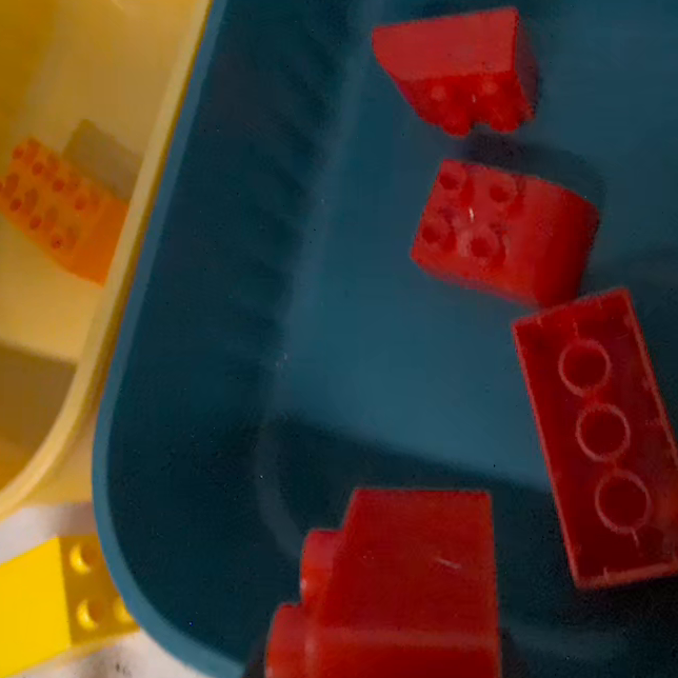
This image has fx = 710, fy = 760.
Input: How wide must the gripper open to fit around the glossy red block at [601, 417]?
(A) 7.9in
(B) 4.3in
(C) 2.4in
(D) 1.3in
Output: (D)
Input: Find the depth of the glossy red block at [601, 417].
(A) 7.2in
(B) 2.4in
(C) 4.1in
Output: (A)
